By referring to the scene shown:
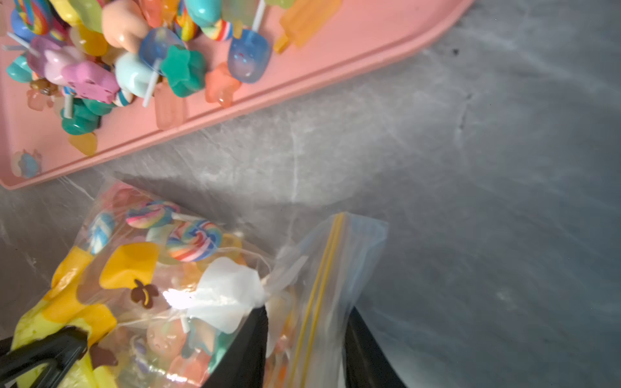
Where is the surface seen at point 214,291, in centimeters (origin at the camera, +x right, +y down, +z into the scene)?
(-4.1, 4.4, 10.0)

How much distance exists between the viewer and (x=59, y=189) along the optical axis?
19.2cm

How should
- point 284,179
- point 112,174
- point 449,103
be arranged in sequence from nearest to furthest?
point 449,103 → point 284,179 → point 112,174

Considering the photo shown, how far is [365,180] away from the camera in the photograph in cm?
9.9

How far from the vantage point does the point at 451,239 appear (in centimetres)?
8.8

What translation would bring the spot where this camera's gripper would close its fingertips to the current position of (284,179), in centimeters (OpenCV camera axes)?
(-1.1, -5.6, 1.8)

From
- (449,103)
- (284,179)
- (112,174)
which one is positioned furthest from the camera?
(112,174)

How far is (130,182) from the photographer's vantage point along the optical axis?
0.16 metres

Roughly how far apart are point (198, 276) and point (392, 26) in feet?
0.44

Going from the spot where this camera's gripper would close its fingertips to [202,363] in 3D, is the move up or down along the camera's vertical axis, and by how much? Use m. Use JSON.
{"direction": "down", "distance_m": 0.027}

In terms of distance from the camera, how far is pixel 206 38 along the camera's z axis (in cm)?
11.9

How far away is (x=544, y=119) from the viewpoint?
0.250 ft

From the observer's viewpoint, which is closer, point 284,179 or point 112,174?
point 284,179

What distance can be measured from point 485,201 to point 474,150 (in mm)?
19

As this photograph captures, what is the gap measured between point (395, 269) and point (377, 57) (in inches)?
3.23

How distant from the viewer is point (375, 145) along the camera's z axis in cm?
9.6

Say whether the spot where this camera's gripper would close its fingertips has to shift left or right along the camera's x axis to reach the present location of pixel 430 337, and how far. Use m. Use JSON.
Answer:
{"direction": "right", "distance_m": 0.054}

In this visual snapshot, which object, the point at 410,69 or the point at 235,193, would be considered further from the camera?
the point at 235,193

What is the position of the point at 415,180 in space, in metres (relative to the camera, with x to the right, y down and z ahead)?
(0.047, -0.003, 0.091)

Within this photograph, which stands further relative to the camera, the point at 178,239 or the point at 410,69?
the point at 178,239

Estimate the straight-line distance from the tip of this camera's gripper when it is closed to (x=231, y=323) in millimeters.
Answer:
34

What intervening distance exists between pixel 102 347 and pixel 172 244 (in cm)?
6.8

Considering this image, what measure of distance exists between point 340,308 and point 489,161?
0.255 ft

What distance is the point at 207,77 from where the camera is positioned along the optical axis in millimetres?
117

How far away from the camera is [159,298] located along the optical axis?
0.11m

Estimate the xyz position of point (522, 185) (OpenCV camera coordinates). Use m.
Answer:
(0.080, -0.001, 0.079)

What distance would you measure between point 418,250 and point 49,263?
1.023ft
